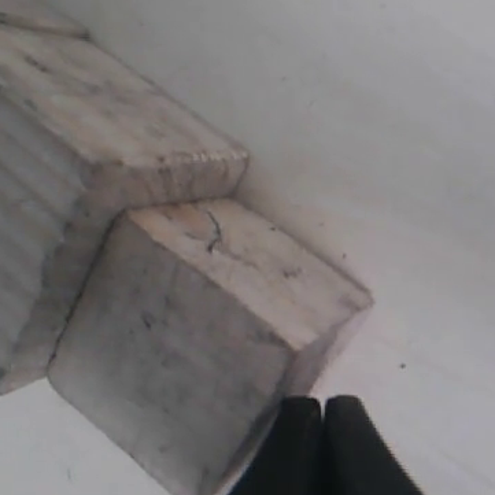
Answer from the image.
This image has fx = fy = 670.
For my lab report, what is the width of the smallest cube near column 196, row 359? 3.9 centimeters.
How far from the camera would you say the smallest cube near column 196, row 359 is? 11.0 centimeters.
